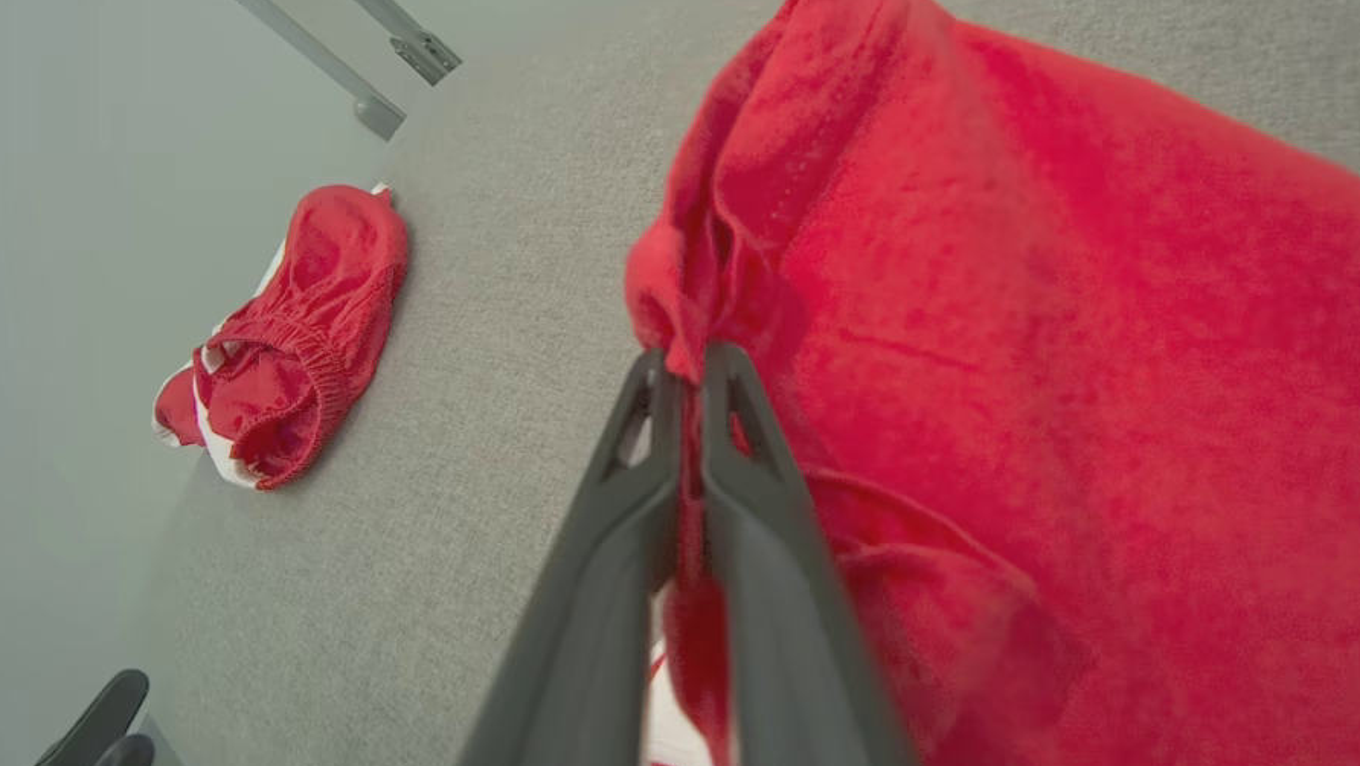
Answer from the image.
**Could you estimate how far the garment at pixel 259,397 is from the camera in metres?**
Depth: 0.417 m.

**Please estimate the real-world length of the garment at pixel 259,397, taking its longest visible dimension. Report lengths in metres.**
Probably 0.174 m.

